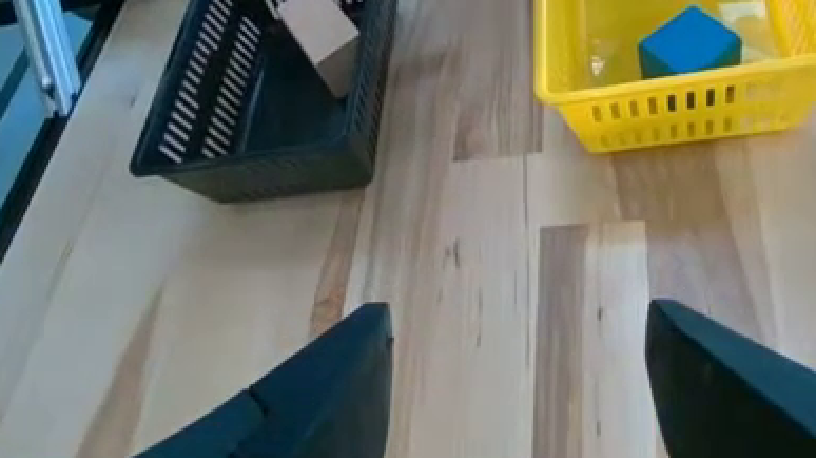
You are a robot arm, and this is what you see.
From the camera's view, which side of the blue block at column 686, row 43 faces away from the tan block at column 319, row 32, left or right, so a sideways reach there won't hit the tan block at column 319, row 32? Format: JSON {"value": "right"}
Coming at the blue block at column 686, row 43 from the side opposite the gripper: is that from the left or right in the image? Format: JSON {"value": "right"}
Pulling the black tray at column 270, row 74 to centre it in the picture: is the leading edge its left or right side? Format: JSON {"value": "right"}
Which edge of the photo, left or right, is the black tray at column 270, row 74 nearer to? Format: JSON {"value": "left"}
